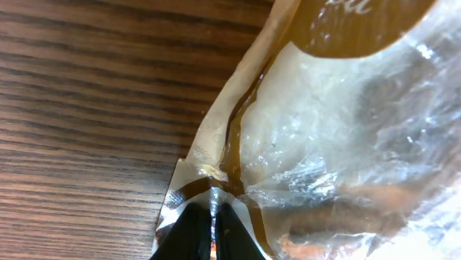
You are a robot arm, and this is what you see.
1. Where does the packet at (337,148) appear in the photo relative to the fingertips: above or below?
above
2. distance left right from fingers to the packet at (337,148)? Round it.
4 cm to the right
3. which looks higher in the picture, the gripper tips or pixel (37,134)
pixel (37,134)
